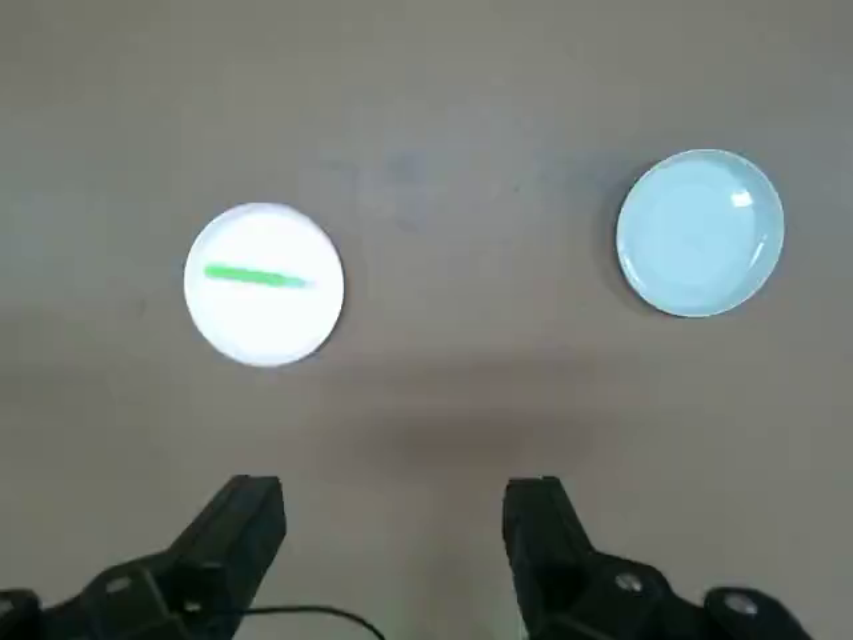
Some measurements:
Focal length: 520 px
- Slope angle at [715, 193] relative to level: 3 deg
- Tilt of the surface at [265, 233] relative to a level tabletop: 3 deg
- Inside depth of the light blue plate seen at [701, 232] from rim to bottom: 0.5 in
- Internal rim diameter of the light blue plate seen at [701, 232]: 6.7 in
